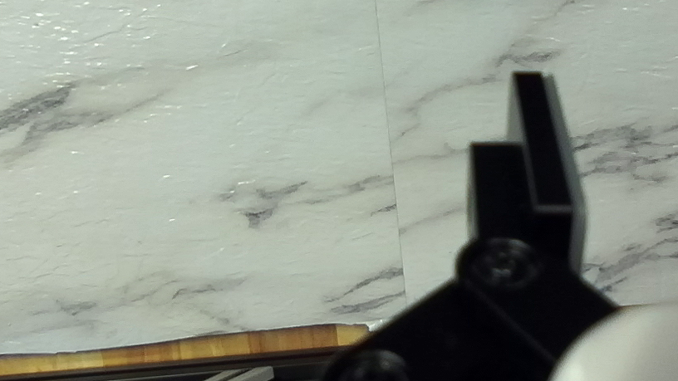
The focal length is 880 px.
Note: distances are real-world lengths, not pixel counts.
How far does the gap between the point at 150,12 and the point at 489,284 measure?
1.322 ft

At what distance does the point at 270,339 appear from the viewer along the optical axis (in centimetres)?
51.8

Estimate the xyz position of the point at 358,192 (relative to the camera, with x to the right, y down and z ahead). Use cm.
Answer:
(1.2, 0.0, 48.9)

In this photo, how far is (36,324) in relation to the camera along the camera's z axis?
527 mm

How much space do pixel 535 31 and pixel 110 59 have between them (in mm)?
230

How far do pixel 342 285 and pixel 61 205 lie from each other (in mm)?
162

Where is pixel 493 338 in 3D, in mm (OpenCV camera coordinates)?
(18, 17, 102)

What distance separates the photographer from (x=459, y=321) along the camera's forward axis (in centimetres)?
10.5

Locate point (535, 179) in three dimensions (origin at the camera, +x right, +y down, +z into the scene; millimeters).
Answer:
(26, -1, 115)

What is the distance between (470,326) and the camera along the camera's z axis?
10.4 cm

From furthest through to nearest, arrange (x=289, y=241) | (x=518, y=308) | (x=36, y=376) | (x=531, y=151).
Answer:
(x=36, y=376), (x=289, y=241), (x=531, y=151), (x=518, y=308)

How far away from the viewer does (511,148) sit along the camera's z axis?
133 mm

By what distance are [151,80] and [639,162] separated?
27.0 cm

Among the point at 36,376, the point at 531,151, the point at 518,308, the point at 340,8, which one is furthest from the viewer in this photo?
the point at 36,376

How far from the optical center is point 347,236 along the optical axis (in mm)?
497

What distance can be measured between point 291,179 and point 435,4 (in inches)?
4.93

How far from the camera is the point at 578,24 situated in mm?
453

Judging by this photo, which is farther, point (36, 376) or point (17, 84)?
point (36, 376)

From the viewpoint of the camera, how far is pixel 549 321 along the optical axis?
0.097m

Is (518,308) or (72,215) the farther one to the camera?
(72,215)

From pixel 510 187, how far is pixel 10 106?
1.387 feet

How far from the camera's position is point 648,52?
454 mm
